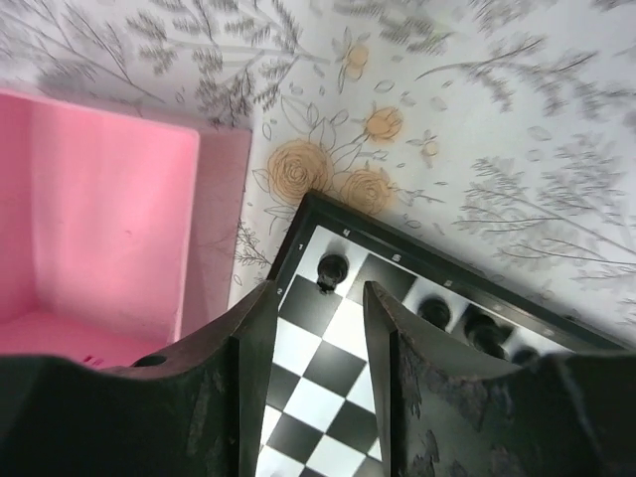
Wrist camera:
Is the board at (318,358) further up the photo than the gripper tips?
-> No.
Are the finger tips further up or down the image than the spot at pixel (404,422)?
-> Up.
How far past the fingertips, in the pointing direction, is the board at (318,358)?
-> 21 mm.
